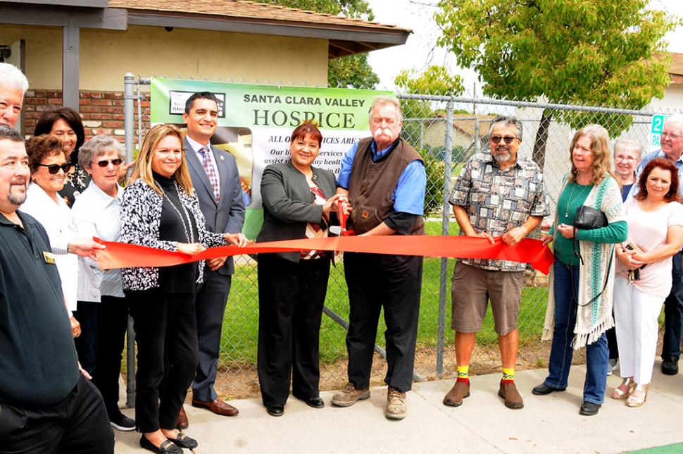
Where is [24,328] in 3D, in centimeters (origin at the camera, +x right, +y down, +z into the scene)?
(-126, 40, 272)

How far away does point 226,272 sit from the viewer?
15.7 ft

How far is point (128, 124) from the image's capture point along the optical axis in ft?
16.0

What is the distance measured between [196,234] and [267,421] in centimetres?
152

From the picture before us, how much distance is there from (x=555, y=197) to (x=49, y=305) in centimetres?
1265

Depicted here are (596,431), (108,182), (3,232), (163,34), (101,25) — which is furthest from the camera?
(163,34)

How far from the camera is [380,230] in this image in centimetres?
483

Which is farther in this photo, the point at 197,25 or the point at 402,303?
the point at 197,25

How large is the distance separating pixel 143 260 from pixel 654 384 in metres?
4.68

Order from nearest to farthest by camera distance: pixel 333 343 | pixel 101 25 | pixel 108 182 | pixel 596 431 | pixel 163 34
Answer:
pixel 108 182 < pixel 596 431 < pixel 333 343 < pixel 101 25 < pixel 163 34

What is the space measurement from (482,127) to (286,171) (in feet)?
30.7

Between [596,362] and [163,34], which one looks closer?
[596,362]

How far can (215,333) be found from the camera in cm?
484

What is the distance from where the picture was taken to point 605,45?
9.49 metres

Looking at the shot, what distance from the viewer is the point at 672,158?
6344 mm

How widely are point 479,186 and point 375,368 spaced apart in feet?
6.78

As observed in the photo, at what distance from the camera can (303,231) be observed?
487 cm

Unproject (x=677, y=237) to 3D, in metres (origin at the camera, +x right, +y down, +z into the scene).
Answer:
(2.69, 0.09, 5.43)

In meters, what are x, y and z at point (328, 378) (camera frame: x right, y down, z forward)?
(-0.11, 1.33, 6.00)

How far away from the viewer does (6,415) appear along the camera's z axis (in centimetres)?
265

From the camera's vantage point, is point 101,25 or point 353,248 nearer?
point 353,248

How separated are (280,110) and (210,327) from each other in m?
1.73

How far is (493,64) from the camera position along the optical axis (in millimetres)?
10383
